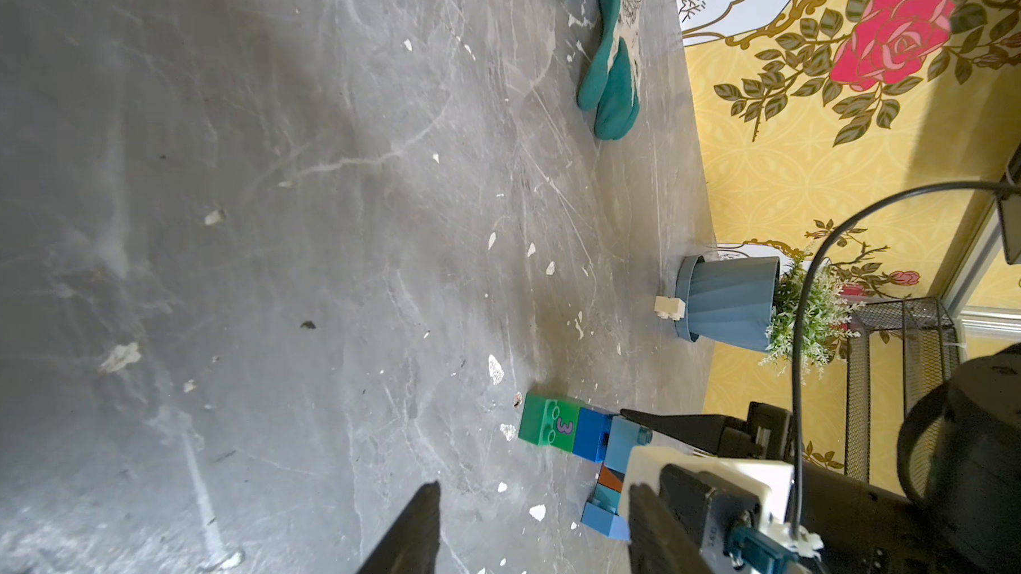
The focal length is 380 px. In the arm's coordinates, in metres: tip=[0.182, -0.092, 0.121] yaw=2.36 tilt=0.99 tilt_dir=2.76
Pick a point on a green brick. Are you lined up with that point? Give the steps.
Green brick: pixel (550, 426)
Where the gripper would land, going straight down: (313, 397)
Offset right in the picture ≈ 0.152 m
Offset up in the picture ≈ -0.066 m
Picture right, in the arm's axes = (cos(yaw), sin(yaw)) = (cos(2.36), sin(2.36)) = (-0.710, 0.704)
Picture up, in the arm's axes = (-sin(yaw), cos(yaw)) = (-0.704, -0.710)
Move = offset right × picture right + offset up × picture up = 0.152 × (-0.710, 0.704) + (-0.066) × (-0.704, -0.710) = (-0.061, 0.154) m
Goal = tip + move = (0.182, -0.092) + (-0.061, 0.154) = (0.121, 0.062) m
Distance to move = √((-0.061)² + 0.154²) = 0.166 m
Lined up (within 0.02 m)? 0.166 ≥ 0.02, so no
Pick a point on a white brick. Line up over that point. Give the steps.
White brick: pixel (670, 308)
Where the gripper would land, going straight down: (313, 397)
Offset right in the picture ≈ 0.435 m
Offset up in the picture ≈ -0.025 m (as if seen from straight overhead; perspective puts the point's pixel above the landing spot)
Picture right, in the arm's axes = (cos(yaw), sin(yaw)) = (cos(2.36), sin(2.36)) = (-0.710, 0.704)
Picture up, in the arm's axes = (-sin(yaw), cos(yaw)) = (-0.704, -0.710)
Move = offset right × picture right + offset up × picture up = 0.435 × (-0.710, 0.704) + (-0.025) × (-0.704, -0.710) = (-0.291, 0.324) m
Goal = tip + move = (0.182, -0.092) + (-0.291, 0.324) = (-0.109, 0.232) m
Distance to move = √((-0.291)² + 0.324²) = 0.435 m
Already lined up (within 0.02 m)? 0.435 ≥ 0.02, so no
